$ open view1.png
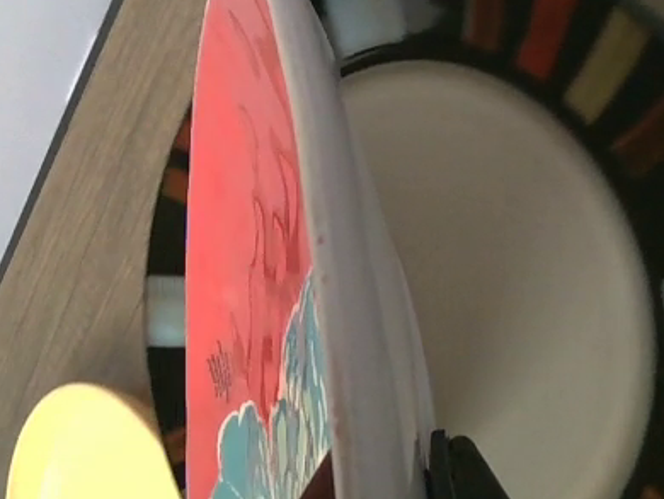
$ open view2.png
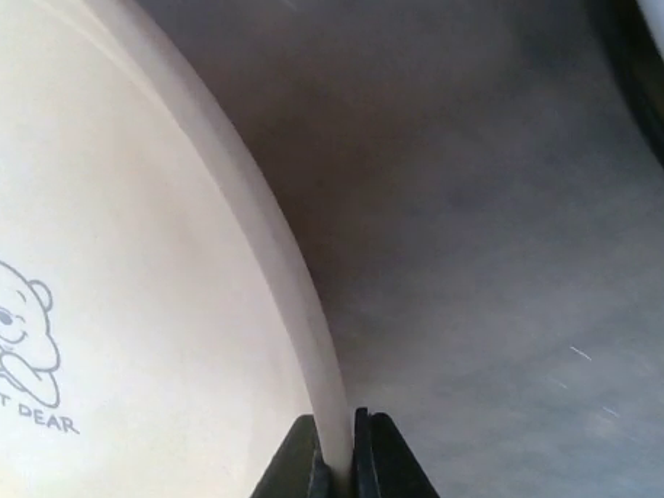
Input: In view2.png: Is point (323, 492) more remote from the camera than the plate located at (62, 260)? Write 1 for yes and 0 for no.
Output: 0
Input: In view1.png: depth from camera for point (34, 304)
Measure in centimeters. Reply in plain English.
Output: The camera depth at point (34, 304) is 42.2 centimeters.
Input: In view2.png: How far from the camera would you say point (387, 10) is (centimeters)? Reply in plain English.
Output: Point (387, 10) has a depth from the camera of 13.5 centimeters.
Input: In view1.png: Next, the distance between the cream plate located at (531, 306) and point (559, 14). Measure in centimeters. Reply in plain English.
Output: As the crow flies, the cream plate located at (531, 306) to point (559, 14) is 7.1 centimeters.
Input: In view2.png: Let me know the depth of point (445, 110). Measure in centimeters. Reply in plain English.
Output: The distance from the camera to point (445, 110) is 13.5 centimeters.
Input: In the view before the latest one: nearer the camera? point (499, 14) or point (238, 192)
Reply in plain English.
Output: Looking at point (499, 14) and point (238, 192), what sits nearer the lens is point (499, 14).
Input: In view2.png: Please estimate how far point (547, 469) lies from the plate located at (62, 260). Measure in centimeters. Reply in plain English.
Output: Measured point to point, point (547, 469) and the plate located at (62, 260) are 12.8 centimeters apart.
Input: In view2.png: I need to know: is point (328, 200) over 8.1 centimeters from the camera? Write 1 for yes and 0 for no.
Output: 1
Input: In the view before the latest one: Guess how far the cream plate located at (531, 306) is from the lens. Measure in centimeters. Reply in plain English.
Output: The cream plate located at (531, 306) sits 16.7 centimeters from the camera.
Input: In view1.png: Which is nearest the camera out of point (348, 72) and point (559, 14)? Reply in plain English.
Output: The nearer to the camera, of point (348, 72) and point (559, 14), is point (559, 14).
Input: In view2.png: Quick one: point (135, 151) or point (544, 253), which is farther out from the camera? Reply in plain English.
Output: Between point (135, 151) and point (544, 253), the one that lies farther from the camera is point (544, 253).
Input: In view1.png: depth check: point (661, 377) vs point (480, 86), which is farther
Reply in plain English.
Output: Between point (661, 377) and point (480, 86), the object deeper in the scene is point (480, 86).
